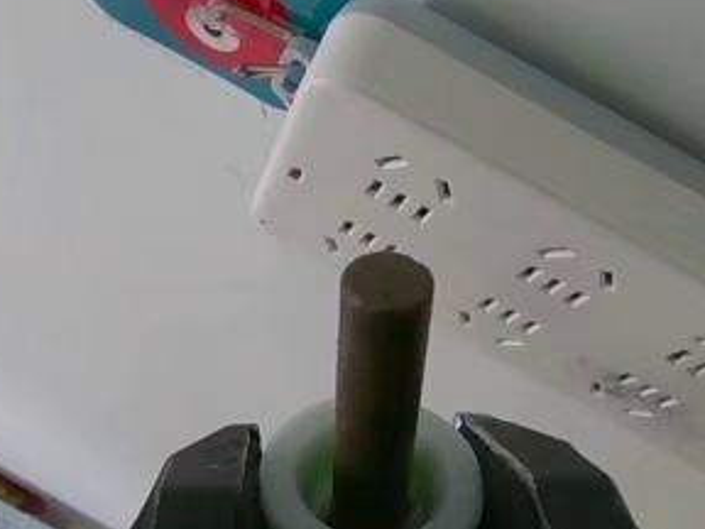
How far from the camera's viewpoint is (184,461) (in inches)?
3.35

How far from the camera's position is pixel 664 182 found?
0.564 ft

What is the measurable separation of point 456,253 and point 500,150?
1.24 inches

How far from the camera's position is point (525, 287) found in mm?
196

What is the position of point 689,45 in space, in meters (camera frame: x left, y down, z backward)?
(-0.054, -0.035, -0.162)

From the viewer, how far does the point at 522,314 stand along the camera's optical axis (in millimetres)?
205

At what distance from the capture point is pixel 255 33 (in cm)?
20.2

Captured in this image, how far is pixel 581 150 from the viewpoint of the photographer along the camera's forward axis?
17.1 cm

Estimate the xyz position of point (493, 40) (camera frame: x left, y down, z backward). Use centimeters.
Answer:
(-2.5, -4.0, -17.9)

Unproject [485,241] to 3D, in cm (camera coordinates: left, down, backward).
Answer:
(-2.5, -0.4, -18.7)

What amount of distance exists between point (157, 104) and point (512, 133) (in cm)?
10.8

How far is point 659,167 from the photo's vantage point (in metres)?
0.173

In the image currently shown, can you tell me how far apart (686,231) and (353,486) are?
0.109 meters

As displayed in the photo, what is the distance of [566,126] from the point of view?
0.563ft

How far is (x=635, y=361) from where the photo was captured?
0.205 meters
